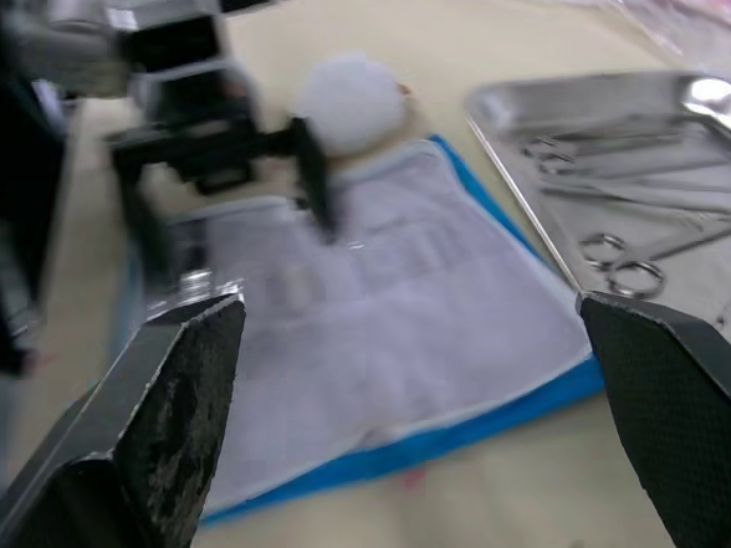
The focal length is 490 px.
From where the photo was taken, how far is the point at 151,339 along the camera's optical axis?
6.8 centimetres

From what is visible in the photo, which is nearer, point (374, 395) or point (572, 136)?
point (374, 395)

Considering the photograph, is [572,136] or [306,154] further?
[572,136]

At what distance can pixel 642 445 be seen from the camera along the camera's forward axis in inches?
3.08

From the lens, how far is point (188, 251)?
239 millimetres

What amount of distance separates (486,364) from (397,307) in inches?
1.80

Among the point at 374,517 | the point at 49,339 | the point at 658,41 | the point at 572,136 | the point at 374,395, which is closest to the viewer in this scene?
the point at 374,517

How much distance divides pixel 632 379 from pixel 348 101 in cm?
25.1

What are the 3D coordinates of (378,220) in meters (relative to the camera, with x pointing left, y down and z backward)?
(-0.007, -0.027, -0.248)

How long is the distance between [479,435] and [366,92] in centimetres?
21.8

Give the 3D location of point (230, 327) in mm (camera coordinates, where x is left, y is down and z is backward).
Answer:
(25, 10, -92)

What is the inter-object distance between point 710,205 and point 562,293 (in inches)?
4.89

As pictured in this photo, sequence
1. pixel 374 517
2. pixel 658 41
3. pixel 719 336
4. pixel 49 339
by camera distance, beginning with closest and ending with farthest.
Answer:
pixel 719 336 < pixel 374 517 < pixel 49 339 < pixel 658 41

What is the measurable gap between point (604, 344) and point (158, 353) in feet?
0.256

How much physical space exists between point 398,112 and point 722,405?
281 mm

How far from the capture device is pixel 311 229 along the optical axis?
0.248 meters

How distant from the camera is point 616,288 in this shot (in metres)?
0.214

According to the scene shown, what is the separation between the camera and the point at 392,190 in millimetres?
261

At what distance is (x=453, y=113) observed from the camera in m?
0.327

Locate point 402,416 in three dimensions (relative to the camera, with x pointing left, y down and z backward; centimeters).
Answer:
(-1.3, 5.0, -17.2)

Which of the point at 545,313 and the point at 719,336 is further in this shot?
the point at 545,313

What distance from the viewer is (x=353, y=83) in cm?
29.9

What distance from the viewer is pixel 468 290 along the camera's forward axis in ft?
0.693
